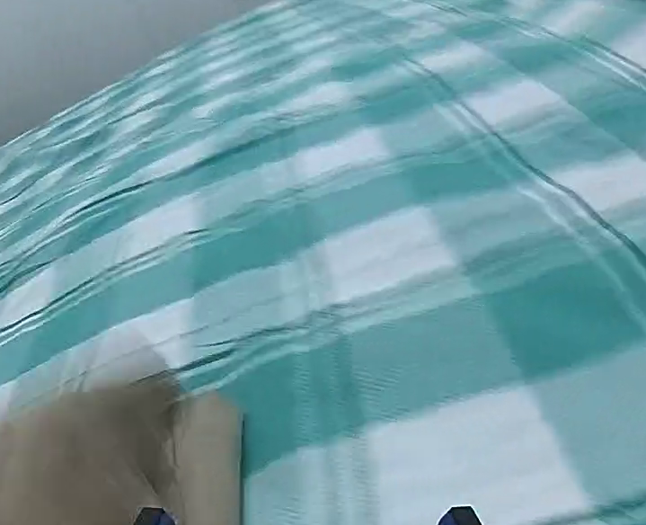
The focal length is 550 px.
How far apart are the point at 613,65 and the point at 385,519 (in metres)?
0.473

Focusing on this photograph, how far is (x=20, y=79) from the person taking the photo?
6.591 feet

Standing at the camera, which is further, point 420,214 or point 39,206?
point 39,206

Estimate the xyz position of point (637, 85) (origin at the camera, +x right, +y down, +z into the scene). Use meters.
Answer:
(0.273, -0.169, 0.417)

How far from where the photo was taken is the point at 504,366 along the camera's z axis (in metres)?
0.238

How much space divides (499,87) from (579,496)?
1.401ft

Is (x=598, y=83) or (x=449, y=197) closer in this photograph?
(x=449, y=197)

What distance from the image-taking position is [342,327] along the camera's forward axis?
30.1 cm

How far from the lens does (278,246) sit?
1.320ft

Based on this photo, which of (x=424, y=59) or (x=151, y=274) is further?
(x=424, y=59)

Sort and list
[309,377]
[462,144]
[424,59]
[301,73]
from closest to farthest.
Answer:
1. [309,377]
2. [462,144]
3. [424,59]
4. [301,73]

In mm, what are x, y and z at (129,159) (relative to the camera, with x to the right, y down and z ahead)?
(-265, -152, 738)

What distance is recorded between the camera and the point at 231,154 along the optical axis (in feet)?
1.909

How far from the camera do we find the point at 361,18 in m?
0.965

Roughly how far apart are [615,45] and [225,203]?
0.422m

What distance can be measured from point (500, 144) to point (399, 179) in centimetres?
8.7

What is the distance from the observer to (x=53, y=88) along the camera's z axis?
2068 millimetres

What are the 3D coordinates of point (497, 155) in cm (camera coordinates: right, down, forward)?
(13.0, -8.4, 40.3)

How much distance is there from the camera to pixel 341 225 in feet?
1.287

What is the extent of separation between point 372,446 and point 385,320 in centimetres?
8.4

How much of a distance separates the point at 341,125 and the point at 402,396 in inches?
14.14

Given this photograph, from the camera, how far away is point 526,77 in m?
0.503

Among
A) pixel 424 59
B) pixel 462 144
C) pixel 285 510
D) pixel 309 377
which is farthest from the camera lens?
pixel 424 59
